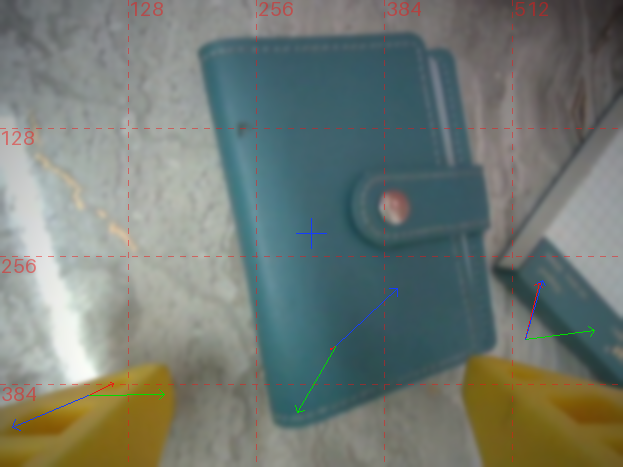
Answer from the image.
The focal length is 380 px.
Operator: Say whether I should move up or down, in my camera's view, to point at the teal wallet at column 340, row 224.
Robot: up
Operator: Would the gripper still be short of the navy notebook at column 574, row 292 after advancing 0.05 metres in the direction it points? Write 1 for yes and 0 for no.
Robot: 0
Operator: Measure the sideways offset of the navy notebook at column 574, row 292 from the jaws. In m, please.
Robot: right 0.089
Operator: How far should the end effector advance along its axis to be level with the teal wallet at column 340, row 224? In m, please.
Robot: 0.029
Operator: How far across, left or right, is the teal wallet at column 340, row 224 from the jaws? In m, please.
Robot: right 0.007
